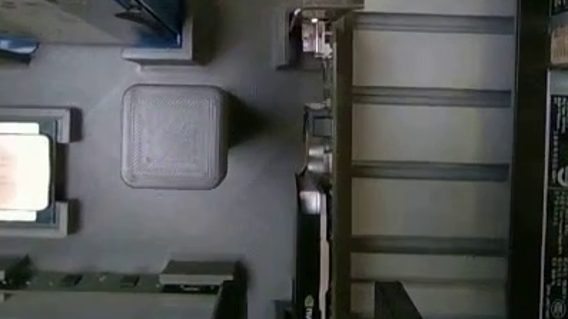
Camera's view: is rightward or leftward the way to push the square processor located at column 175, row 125 so it ends up touching the processor chip located at column 9, row 170?
[A] leftward [B] rightward
A
If the rule is 'grab the processor chip located at column 9, row 170 unless it is farther from the camera than the square processor', should the processor chip located at column 9, row 170 be grabbed?
[A] yes [B] no
B
Suppose a radar at the camera lens pinged once. Would the echo off the processor chip located at column 9, row 170 arrive after the echo off the square processor?
[A] no [B] yes
B
Which way, rightward or leftward in the camera's view, must the processor chip located at column 9, row 170 be slid to knock into the square processor?
[A] leftward [B] rightward
B
